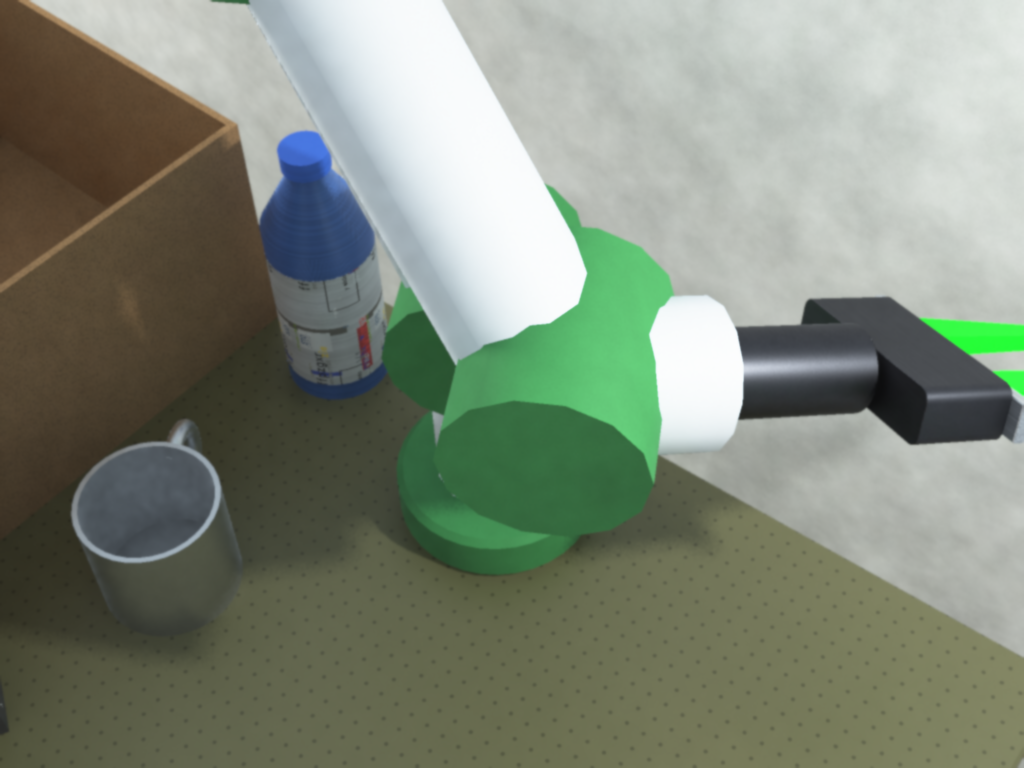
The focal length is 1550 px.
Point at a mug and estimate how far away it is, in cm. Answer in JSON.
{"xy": [156, 520], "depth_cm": 94.2}
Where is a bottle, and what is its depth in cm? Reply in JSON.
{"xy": [323, 274], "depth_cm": 91.9}
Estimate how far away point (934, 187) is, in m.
0.962
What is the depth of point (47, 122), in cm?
110.3
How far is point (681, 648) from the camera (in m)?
0.883
